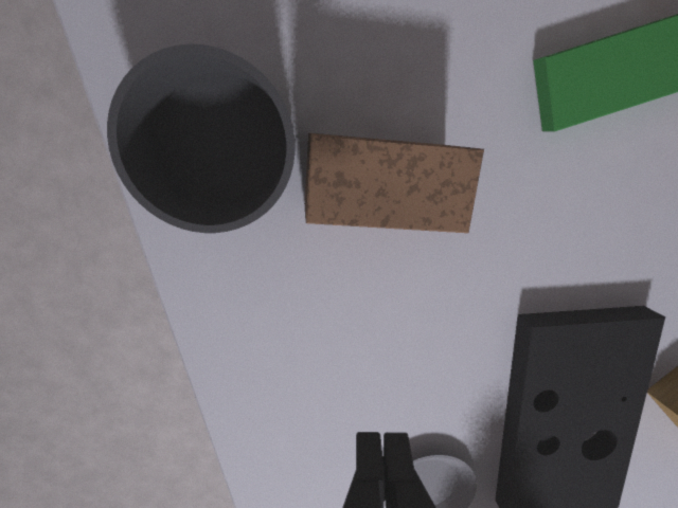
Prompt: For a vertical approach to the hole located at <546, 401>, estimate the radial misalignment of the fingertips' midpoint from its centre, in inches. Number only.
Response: 6.3

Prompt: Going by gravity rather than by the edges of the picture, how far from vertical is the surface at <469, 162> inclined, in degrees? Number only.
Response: 90

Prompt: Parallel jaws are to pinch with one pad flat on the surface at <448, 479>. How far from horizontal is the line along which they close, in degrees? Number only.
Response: 90

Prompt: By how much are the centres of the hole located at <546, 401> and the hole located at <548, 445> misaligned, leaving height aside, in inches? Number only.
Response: 1.5

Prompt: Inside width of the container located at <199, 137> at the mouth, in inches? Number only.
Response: 2.7

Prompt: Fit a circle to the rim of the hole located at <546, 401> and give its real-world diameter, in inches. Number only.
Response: 0.7

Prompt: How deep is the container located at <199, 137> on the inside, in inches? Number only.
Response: 1.8

